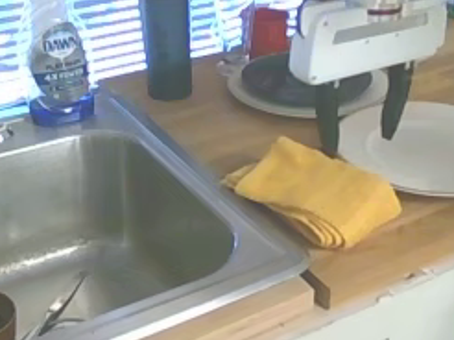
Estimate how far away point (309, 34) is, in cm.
73.6
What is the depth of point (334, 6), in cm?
74.2
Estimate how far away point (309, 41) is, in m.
0.737
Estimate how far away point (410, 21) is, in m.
0.804
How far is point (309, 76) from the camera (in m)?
0.750
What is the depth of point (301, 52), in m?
0.748
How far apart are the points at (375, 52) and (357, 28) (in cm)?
4.1
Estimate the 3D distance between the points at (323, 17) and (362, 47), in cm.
6.9
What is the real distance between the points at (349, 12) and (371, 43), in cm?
5.3
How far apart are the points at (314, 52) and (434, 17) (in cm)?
17.2
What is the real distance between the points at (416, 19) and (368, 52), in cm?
7.6
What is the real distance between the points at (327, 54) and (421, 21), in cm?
13.9
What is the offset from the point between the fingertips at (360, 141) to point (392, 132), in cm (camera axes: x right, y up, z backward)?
3.9, 1.1, -1.0
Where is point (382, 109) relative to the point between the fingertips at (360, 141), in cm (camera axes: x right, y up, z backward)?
2.9, 3.7, -1.5
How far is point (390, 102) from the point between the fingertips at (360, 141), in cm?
5.7
